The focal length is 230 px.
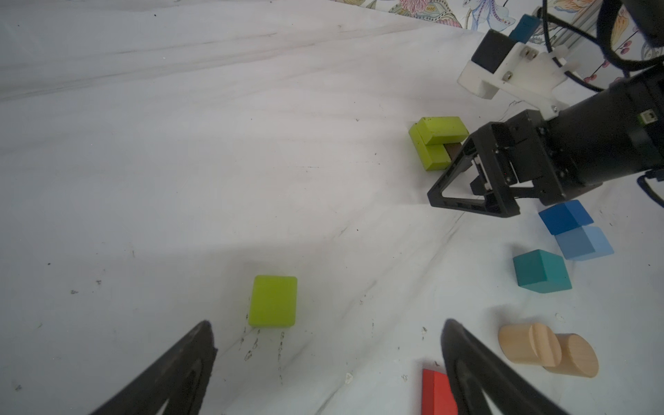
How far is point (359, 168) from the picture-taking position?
0.266 m

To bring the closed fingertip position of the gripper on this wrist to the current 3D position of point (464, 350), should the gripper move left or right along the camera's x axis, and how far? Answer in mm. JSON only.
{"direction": "right", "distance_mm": 47}

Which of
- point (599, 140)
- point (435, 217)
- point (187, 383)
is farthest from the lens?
point (435, 217)

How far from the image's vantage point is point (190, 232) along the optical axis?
0.634ft

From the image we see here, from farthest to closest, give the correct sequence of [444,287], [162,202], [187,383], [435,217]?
[435,217]
[444,287]
[162,202]
[187,383]

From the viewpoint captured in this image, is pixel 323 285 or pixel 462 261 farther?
pixel 462 261

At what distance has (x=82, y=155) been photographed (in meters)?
0.201

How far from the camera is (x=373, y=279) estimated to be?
0.696 ft

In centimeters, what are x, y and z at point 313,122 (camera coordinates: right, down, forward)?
(-1.8, -8.9, 28.2)

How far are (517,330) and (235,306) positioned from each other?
23.8 cm

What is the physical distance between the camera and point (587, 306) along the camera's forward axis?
0.838 feet

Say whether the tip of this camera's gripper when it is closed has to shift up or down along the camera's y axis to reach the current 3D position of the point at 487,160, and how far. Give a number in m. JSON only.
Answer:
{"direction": "up", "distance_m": 0.080}

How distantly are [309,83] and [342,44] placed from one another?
0.118 meters

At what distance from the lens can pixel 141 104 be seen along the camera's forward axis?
237 millimetres

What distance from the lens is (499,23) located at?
1.906 ft

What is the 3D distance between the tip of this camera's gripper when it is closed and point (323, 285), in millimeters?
107

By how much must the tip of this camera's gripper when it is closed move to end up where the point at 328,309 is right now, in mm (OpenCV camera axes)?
(0, 32, 98)

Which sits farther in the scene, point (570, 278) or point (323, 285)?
point (570, 278)

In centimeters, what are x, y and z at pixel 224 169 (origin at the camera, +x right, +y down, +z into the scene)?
(-10.1, -2.9, 22.6)

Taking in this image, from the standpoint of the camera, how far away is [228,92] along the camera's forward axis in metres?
0.271

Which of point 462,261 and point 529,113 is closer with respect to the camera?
point 529,113

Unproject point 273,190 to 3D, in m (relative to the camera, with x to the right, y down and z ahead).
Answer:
(-0.055, -0.010, 0.229)

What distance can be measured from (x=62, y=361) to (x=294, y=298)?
0.143 m

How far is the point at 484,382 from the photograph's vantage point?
0.229 feet

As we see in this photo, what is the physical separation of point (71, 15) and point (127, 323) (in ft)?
1.111

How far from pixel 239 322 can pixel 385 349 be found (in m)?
0.117

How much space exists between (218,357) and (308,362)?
0.208 ft
